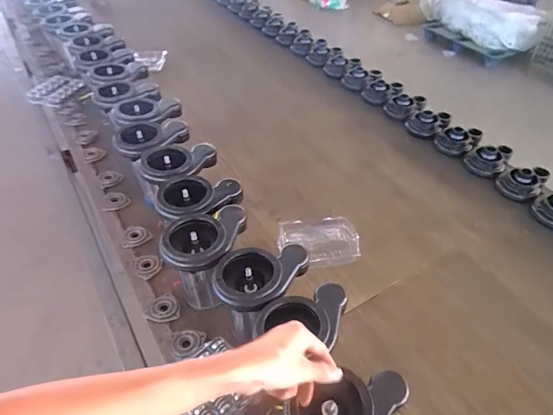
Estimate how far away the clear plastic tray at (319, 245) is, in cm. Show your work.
Edges: (277, 247), (359, 239)
Actual size ≈ 19.9 cm
Apparent size = √((359 − 277)² + (247 − 239)²) = 82 px
Focal length ≈ 370 px
Distance = focal length × actual size ÷ apparent size = 370 × 19.9 ÷ 82 = 89.8 cm
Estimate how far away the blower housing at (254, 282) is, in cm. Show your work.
Edges: (211, 278), (306, 271)
Actual size ≈ 16.3 cm
Apparent size = √((306 − 211)² + (278 − 271)²) = 95 px
Distance = focal length × actual size ÷ apparent size = 370 × 16.3 ÷ 95 = 63.5 cm
